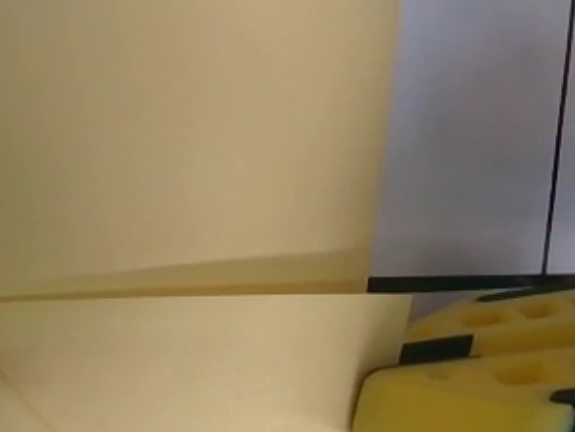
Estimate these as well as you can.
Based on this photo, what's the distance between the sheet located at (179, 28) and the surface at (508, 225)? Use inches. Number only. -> 5.2
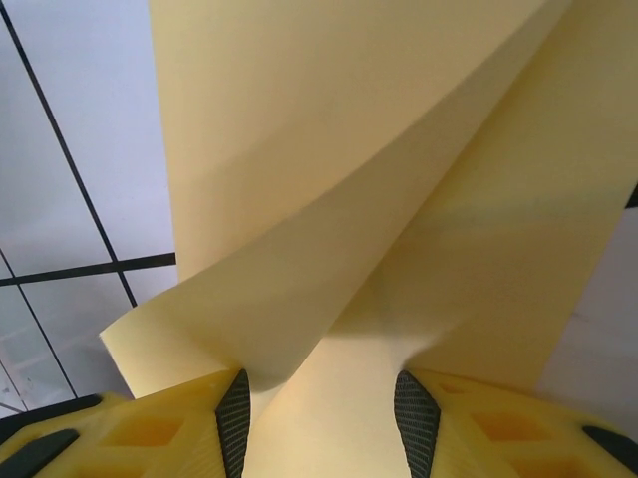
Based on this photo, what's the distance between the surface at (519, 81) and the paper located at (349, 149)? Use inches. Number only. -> 1.2
